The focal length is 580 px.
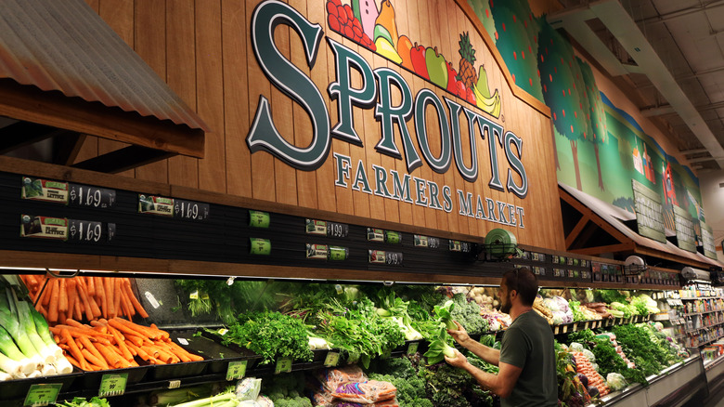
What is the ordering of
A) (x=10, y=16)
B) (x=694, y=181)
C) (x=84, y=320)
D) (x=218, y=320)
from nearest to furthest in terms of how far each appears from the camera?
(x=10, y=16), (x=84, y=320), (x=218, y=320), (x=694, y=181)

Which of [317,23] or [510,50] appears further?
[510,50]

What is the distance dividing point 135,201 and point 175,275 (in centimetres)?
44

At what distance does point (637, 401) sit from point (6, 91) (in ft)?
23.0

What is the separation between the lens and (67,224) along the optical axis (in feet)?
7.45

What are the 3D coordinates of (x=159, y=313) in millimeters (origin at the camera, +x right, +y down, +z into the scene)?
(-1097, 595, 3158)

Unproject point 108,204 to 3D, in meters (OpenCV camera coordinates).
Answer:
(-1.05, 0.01, 2.41)

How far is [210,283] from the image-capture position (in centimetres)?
336

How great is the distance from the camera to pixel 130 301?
2.97 metres

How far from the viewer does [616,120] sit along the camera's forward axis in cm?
1288

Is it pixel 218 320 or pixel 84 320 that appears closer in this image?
pixel 84 320

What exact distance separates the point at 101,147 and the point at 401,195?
267 cm

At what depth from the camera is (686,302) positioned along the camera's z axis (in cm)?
1413

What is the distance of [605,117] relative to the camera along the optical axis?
39.7 ft

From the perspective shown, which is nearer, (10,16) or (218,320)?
(10,16)

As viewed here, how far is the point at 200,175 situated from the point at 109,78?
4.16ft

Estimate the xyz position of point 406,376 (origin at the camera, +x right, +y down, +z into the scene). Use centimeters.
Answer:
(30, 120, 403)

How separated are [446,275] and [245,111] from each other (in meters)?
2.15

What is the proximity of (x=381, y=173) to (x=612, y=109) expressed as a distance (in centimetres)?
973

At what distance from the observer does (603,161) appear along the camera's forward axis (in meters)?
11.4

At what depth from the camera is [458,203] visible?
5.73m

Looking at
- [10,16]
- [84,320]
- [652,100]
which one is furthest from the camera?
[652,100]

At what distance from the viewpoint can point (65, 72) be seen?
74.7 inches
